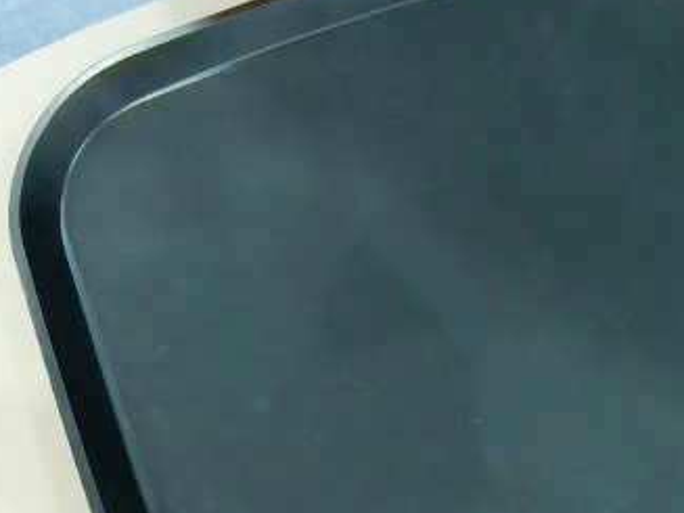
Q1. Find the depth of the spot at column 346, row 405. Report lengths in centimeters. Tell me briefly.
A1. Maybe 22.8 cm.

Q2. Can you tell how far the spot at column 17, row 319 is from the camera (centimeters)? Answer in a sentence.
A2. I'd estimate 23.9 cm.

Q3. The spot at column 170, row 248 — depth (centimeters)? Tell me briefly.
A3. Roughly 24.3 cm from the viewpoint.

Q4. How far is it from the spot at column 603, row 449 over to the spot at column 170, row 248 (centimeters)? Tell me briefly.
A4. About 15.3 cm.

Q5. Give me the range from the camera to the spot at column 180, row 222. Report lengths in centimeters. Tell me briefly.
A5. Looks like 24.5 cm.

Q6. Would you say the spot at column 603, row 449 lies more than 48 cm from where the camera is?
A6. nope

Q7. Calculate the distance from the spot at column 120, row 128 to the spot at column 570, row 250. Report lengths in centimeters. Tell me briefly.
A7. 15.8 cm or so.

